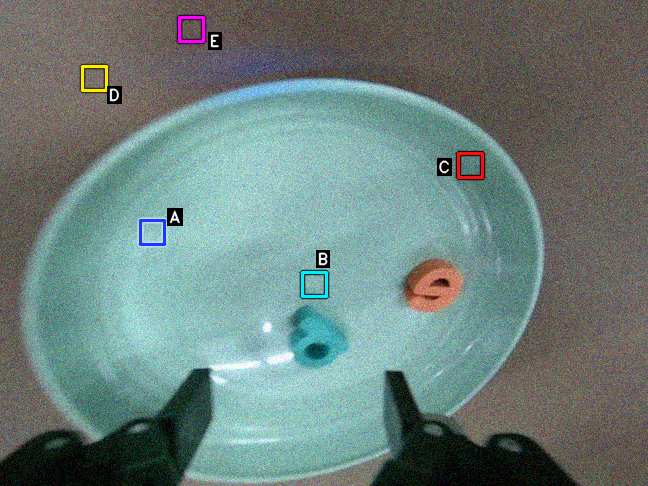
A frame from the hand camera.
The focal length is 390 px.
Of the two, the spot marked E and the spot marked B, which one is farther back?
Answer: The spot marked B.
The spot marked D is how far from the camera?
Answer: 118 millimetres.
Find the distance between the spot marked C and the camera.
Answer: 140 millimetres.
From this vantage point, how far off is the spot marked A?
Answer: 144 millimetres.
